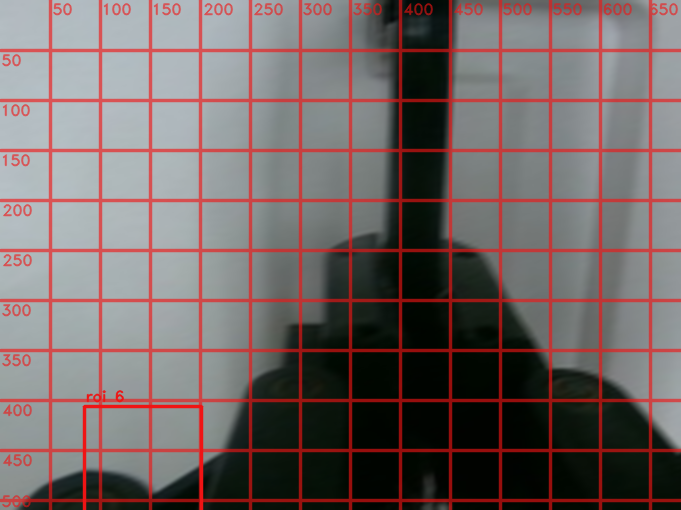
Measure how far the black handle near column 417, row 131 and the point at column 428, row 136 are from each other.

0.2 cm

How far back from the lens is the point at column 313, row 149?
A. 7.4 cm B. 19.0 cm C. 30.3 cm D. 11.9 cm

B.

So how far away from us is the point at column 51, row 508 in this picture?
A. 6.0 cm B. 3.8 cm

A.

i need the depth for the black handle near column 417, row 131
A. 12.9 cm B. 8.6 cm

B.

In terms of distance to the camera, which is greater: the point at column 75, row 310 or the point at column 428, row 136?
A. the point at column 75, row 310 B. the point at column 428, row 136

A.

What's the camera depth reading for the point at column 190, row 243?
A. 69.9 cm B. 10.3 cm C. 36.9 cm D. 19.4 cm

D.

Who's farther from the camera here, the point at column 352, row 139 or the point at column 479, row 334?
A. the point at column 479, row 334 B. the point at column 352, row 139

B.

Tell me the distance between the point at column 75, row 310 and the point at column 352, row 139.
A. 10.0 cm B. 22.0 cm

A.

